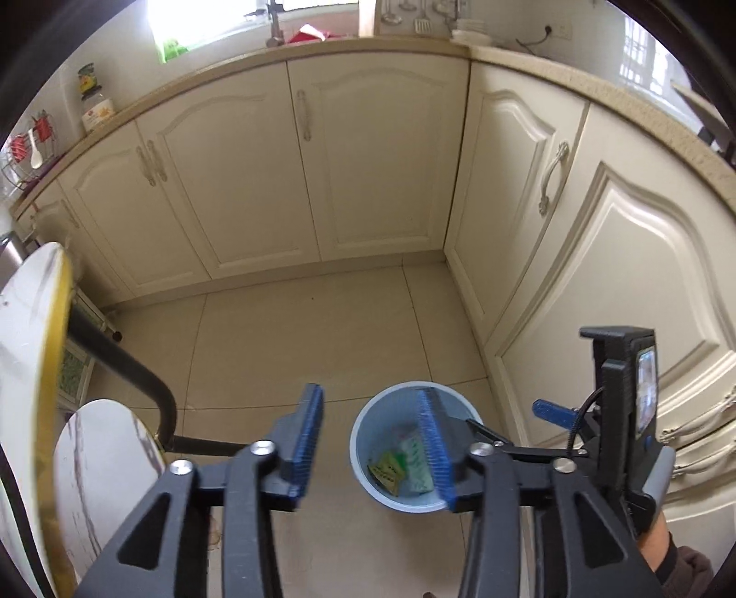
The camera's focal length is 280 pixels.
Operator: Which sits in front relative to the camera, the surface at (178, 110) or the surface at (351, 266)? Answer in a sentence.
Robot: The surface at (178, 110) is nearer.
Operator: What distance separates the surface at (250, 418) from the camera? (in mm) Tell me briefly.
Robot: Depth: 739 mm.
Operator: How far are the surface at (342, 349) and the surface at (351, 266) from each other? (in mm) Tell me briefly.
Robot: Best guess: 303 mm.
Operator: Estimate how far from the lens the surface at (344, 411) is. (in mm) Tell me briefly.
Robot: 753 mm from the camera.
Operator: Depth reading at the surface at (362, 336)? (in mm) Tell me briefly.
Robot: Somewhere near 882 mm.
